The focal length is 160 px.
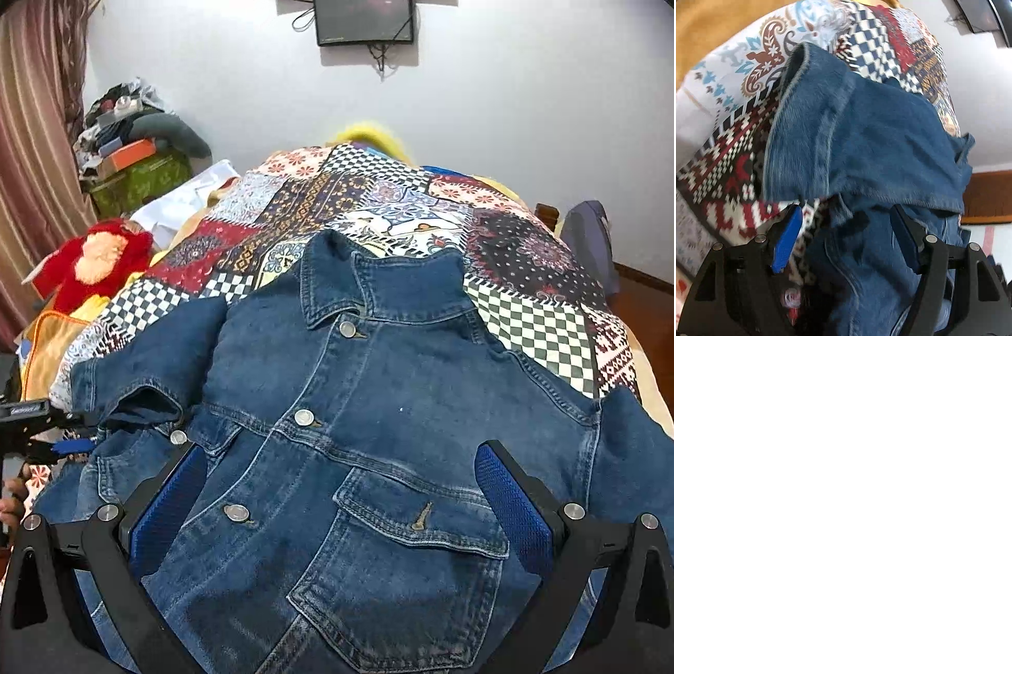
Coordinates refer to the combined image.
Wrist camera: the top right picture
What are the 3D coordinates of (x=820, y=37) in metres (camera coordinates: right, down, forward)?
(-0.016, -0.083, 0.075)

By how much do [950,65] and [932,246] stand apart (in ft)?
5.132

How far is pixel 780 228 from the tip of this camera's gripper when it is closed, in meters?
0.062

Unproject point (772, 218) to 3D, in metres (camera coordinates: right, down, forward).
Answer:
(-0.049, 0.034, 0.097)

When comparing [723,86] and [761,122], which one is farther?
[761,122]

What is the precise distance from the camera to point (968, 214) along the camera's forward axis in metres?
1.501

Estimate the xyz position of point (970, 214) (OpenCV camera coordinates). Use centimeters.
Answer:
(158.9, 59.2, 147.0)

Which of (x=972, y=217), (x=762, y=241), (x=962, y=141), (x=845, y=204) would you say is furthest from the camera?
(x=972, y=217)

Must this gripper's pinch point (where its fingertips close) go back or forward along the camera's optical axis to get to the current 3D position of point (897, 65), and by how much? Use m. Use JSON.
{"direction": "forward", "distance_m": 0.070}

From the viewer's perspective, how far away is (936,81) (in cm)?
39.6

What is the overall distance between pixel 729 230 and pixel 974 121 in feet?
6.581

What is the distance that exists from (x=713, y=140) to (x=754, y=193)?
0.138 ft

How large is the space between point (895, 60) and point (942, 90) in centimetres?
38.8

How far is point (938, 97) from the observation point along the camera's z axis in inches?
11.12

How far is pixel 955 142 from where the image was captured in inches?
10.24

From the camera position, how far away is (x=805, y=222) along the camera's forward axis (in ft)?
0.372

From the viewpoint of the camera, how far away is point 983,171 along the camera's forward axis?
1681mm

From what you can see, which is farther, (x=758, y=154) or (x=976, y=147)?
(x=976, y=147)

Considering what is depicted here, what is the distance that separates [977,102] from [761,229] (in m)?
1.833

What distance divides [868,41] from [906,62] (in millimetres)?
126

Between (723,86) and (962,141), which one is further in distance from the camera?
(962,141)

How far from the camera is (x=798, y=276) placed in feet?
0.330

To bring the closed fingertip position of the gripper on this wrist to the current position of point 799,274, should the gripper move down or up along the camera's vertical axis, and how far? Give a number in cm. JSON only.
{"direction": "down", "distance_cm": 5.1}

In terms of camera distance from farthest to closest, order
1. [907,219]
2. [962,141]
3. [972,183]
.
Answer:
[972,183] → [962,141] → [907,219]

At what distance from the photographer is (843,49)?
12.7 centimetres

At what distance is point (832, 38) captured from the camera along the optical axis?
0.091 meters

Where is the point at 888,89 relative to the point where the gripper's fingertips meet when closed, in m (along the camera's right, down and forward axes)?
(0.039, -0.108, 0.003)
